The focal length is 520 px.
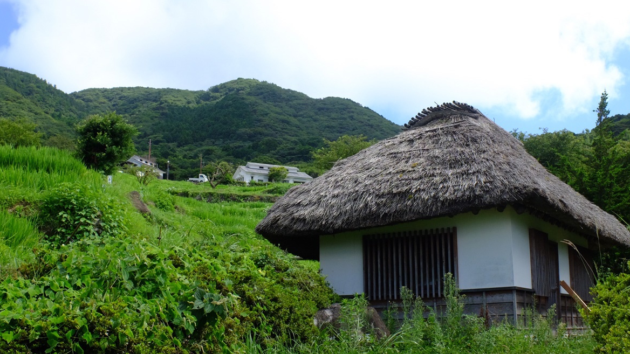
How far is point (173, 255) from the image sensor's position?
4.80 meters

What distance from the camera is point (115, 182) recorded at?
12357 millimetres

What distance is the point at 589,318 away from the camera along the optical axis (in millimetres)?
4578

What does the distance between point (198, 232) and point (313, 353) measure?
277 inches

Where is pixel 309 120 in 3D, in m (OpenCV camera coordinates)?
(-0.79, -7.91, 72.28)

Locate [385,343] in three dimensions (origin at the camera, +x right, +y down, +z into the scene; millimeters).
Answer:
(830, 1952, 6051)

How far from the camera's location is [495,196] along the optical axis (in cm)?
696

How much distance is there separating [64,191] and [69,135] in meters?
39.4

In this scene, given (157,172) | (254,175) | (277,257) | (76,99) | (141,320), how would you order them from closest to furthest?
(141,320), (277,257), (157,172), (254,175), (76,99)

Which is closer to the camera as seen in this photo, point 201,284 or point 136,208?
point 201,284

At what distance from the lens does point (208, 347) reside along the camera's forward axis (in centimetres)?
403

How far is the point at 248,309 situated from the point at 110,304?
1.62 meters

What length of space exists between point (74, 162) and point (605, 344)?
9643 mm

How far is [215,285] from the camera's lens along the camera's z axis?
4632mm

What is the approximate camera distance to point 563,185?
949 centimetres

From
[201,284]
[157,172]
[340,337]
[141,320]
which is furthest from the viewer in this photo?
[157,172]

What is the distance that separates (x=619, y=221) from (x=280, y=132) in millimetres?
57086

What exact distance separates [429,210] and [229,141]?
193 feet

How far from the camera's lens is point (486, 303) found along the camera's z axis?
24.1ft

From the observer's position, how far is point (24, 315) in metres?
3.25

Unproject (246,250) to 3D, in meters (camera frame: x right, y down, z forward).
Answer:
(-1.05, 1.12, 7.85)

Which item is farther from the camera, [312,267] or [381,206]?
[312,267]

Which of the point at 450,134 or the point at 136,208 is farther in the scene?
the point at 136,208
